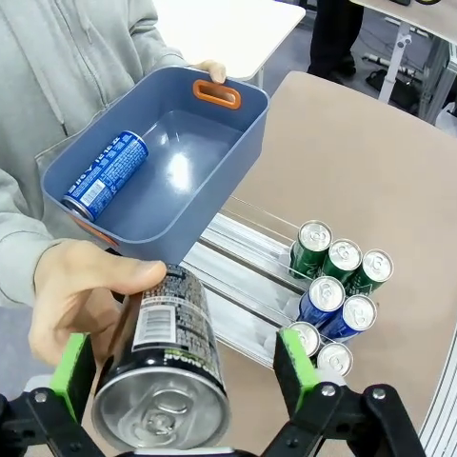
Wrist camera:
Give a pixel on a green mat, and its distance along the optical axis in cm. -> No green mat visible
